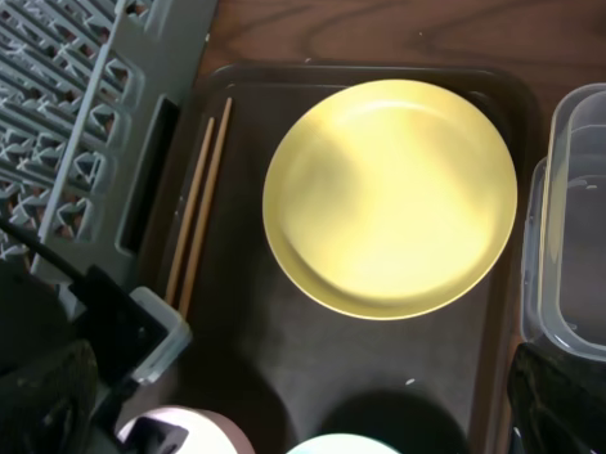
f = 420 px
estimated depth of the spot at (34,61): 46.5 cm
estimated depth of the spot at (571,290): 27.1 cm
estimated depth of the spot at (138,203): 37.5 cm
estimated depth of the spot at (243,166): 37.3 cm
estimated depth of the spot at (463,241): 30.0 cm
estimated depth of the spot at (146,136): 37.3 cm
